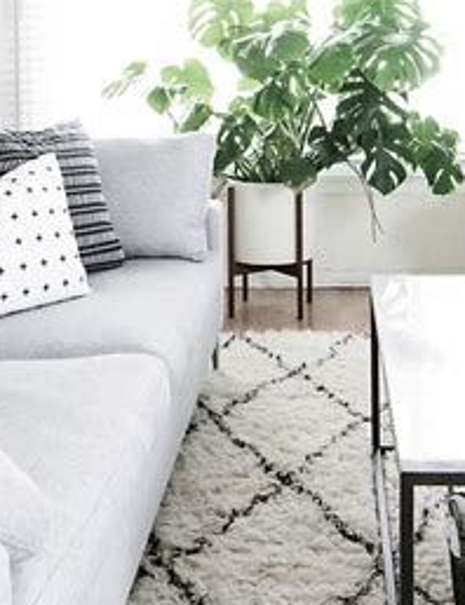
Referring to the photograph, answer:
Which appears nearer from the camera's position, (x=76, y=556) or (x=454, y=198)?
(x=76, y=556)

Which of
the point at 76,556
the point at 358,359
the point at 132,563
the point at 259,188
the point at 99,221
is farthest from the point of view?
the point at 259,188

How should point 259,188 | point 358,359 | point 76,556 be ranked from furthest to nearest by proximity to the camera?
point 259,188
point 358,359
point 76,556

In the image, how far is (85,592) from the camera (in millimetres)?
1851

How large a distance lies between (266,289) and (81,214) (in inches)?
99.3

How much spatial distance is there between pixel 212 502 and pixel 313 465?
1.18 ft

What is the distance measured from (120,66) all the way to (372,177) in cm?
130

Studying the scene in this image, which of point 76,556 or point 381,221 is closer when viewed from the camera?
point 76,556

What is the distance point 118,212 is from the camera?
3.95 m

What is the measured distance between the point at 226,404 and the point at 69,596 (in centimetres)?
234

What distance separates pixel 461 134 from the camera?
6135 millimetres

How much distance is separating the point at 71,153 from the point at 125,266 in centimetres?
33

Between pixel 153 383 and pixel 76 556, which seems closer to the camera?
pixel 76 556

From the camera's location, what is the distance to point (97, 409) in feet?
7.80

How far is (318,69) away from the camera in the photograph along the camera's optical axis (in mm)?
5412

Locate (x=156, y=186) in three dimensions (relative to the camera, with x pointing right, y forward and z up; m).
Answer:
(-0.21, 3.98, 0.32)

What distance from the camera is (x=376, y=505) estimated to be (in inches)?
123

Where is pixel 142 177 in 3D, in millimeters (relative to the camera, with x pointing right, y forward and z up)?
(-252, 3988, 351)

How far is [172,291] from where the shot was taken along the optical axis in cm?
349

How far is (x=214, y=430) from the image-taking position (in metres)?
3.78

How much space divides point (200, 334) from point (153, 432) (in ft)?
3.40

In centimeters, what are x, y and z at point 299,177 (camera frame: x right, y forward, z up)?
(26, 551, 49)

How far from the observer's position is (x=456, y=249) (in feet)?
20.6
